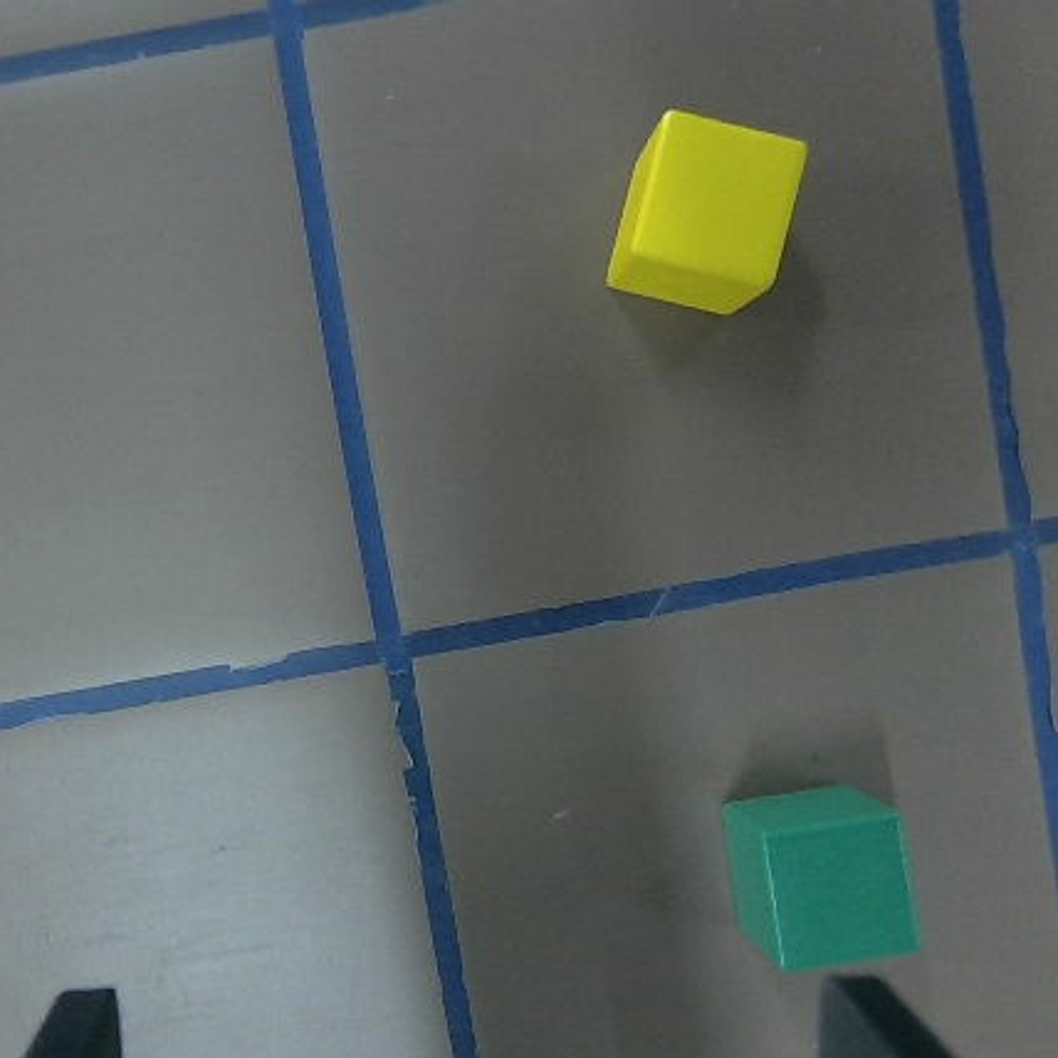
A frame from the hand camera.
Query: Does a 0.09 meters opening suffice to grasp the yellow block located at x=715, y=184 across its width? Return a boolean.
Result: true
Query: I'd like the distance from the camera to the yellow block located at x=715, y=184. Give it in metres.
Result: approximately 0.378 meters
Query: how far the green block located at x=819, y=863 from the yellow block located at x=715, y=184
Give it in metres.
Result: approximately 0.229 meters
Query: Need depth of the green block located at x=819, y=863 from the camera. Give it in metres.
Result: approximately 0.384 meters
